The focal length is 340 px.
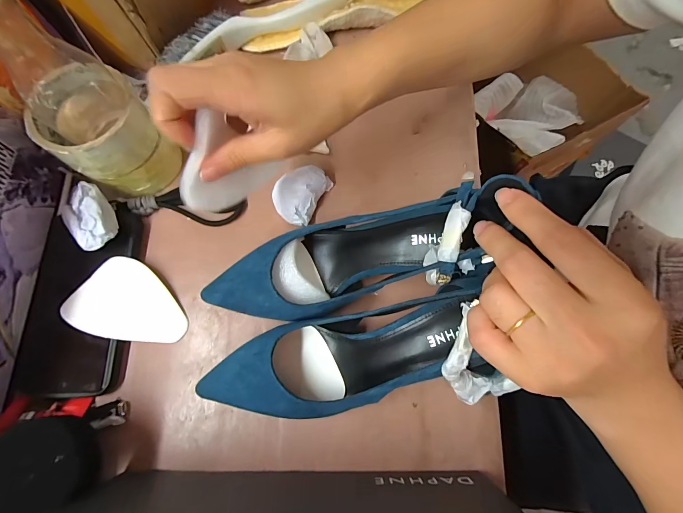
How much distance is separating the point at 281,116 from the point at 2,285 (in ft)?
0.923

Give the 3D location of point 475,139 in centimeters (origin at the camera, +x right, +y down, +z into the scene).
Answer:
(14.1, -12.3, 35.5)

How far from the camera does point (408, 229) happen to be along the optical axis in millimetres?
274

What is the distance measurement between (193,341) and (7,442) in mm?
128

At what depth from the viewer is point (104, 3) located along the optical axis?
0.300 m

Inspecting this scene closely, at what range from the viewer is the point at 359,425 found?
0.290m

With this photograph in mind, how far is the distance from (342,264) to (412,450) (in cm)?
16.5

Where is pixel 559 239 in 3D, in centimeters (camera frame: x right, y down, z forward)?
(9.8, -0.8, 15.2)

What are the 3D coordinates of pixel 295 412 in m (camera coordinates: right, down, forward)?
(-0.035, 0.120, 0.260)

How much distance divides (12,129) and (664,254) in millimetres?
495

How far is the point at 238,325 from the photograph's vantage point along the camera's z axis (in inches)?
12.14

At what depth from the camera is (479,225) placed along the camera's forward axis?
7.91 inches

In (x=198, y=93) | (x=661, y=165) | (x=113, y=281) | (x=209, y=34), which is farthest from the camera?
(x=209, y=34)

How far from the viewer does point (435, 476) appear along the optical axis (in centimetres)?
25.7

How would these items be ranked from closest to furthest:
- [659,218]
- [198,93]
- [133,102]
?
[198,93]
[659,218]
[133,102]

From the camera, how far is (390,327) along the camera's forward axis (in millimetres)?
264

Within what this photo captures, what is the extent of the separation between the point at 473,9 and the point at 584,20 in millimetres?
87

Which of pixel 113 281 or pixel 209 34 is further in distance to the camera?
pixel 209 34

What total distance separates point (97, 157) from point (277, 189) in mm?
145

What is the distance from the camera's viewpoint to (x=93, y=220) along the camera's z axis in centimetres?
29.0

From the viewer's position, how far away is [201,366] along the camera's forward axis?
0.982 ft

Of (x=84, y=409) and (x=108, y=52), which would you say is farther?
(x=108, y=52)

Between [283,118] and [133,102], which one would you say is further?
[133,102]
